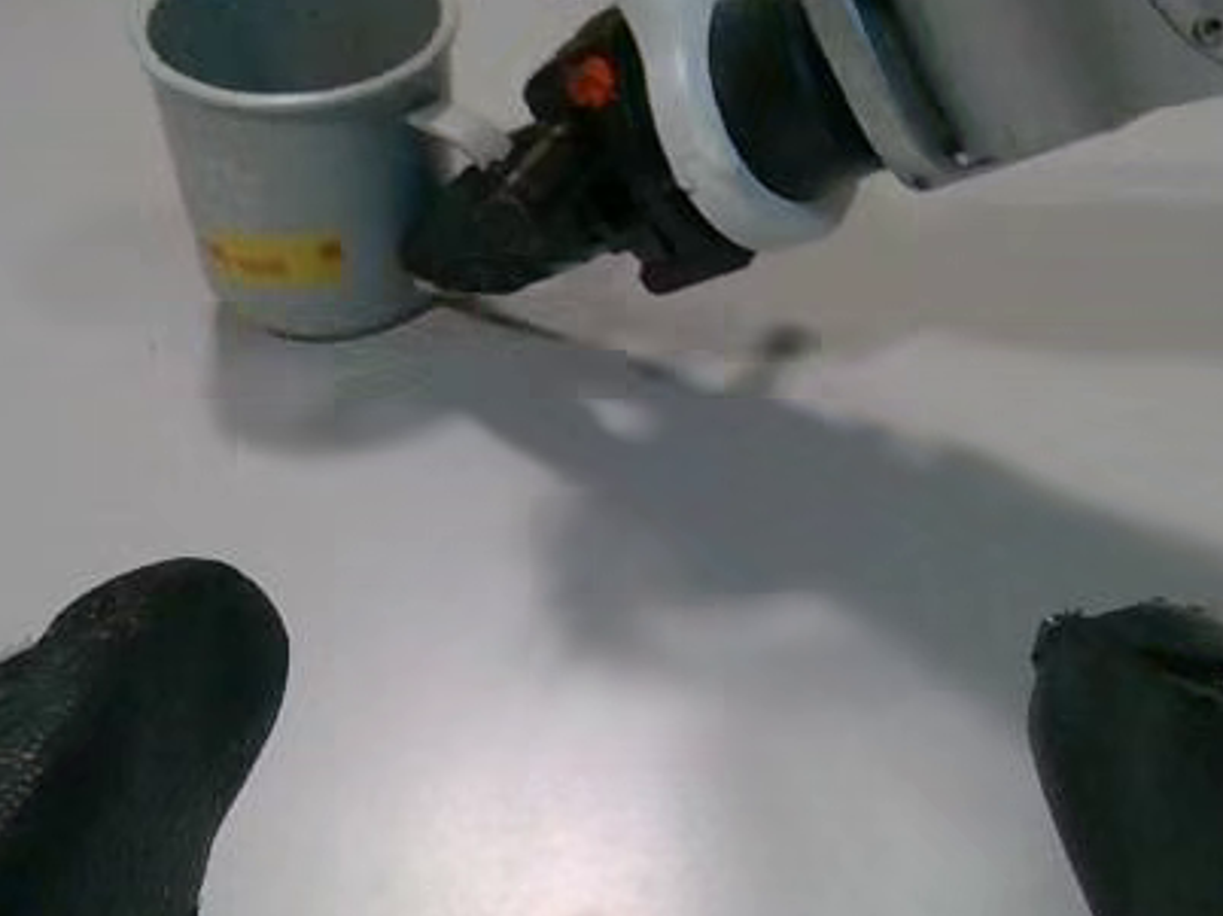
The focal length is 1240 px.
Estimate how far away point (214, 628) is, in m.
0.091
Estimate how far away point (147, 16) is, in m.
0.312
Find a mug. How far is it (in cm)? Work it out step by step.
Pixel: (296, 56)
Edge pixels: (179, 178), (444, 89)
Apparent size = sqrt((444 - 179)^2 + (178 - 89)^2) = 280 px
Physical size ≈ 7.4 cm
Distance = focal length * physical size / apparent size = 1240 * 7.4 / 280 = 32.8 cm
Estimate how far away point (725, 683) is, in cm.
26.9
